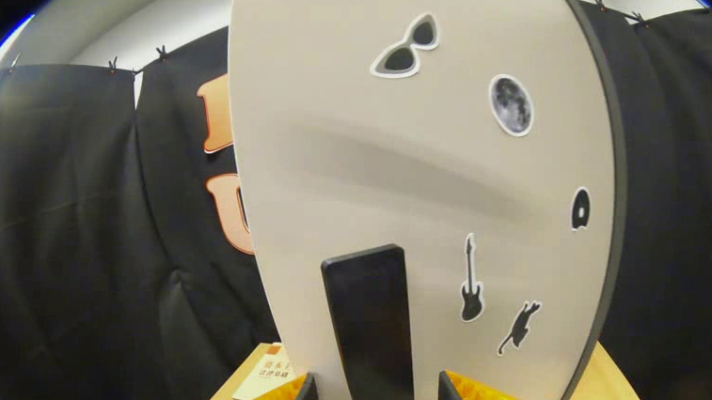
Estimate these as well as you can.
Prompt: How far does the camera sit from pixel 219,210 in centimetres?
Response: 79.7

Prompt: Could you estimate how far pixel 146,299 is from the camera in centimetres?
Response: 79.6

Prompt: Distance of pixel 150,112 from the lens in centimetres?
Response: 78.8

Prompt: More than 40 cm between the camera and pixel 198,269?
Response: Yes.

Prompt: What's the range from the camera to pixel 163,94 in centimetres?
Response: 77.3

